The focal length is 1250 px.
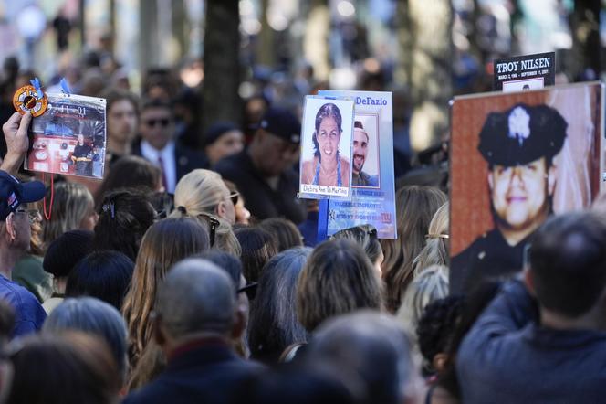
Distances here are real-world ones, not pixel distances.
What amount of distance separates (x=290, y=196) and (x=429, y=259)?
3985 mm

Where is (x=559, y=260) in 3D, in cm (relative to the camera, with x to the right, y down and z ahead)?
(78, 18, 381)

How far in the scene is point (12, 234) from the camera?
6.22 meters

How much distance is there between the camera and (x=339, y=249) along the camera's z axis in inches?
199

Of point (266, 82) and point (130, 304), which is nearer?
point (130, 304)

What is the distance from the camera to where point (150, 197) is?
7973mm

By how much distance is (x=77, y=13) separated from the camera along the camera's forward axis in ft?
116

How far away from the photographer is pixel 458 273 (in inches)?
180

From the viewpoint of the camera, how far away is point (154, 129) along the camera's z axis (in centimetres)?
1190

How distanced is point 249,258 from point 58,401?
3385 millimetres

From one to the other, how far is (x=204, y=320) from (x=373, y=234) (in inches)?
95.2

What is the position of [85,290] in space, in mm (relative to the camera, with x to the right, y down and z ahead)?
(-1030, 417, 5914)

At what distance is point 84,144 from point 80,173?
0.50ft

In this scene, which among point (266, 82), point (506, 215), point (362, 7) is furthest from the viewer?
point (362, 7)

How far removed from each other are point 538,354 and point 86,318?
1703 millimetres

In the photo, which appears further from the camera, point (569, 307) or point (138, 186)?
point (138, 186)

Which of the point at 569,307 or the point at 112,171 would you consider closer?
the point at 569,307

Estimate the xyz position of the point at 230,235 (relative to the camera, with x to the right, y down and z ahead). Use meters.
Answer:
(-0.39, 0.18, 6.74)

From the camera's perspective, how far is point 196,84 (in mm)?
18766

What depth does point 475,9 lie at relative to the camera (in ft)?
111

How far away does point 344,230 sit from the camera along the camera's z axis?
6418 millimetres

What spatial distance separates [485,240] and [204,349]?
1.16m

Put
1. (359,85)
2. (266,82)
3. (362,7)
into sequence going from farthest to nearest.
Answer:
1. (362,7)
2. (266,82)
3. (359,85)
